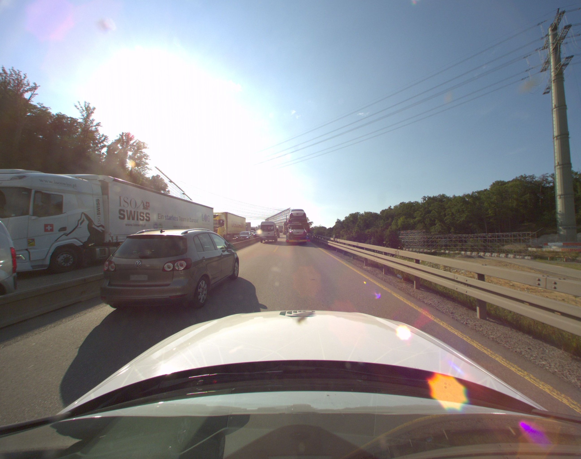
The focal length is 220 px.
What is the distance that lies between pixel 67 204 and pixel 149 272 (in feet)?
26.1

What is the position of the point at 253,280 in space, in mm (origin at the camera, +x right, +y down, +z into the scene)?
(-1295, 1602, 6795)

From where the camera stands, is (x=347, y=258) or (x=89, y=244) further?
(x=347, y=258)

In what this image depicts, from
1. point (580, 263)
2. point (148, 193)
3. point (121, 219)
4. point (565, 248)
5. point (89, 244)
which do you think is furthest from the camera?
point (565, 248)

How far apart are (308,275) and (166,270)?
15.2 feet

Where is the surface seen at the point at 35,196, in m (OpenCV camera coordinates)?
(-8.63, -1.04, 7.24)

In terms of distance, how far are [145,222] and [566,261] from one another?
112560mm

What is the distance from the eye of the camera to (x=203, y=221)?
2076cm

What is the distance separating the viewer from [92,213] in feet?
30.3

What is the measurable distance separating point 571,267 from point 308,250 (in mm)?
78748

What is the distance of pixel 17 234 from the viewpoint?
4.27 meters

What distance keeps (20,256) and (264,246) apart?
652 inches

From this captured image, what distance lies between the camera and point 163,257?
12.4 feet

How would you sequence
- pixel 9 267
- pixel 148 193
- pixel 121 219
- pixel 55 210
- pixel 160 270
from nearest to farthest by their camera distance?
pixel 160 270 → pixel 9 267 → pixel 55 210 → pixel 121 219 → pixel 148 193

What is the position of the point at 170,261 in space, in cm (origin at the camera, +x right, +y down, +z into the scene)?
(-210, 55, 368)

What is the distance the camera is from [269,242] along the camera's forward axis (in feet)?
93.8

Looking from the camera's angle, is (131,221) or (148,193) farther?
(148,193)

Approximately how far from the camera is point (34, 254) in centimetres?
453

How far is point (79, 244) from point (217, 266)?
740cm

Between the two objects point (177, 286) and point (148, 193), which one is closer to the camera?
point (177, 286)

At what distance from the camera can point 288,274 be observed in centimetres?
765

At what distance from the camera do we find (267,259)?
11.4 meters

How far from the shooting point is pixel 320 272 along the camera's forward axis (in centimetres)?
781
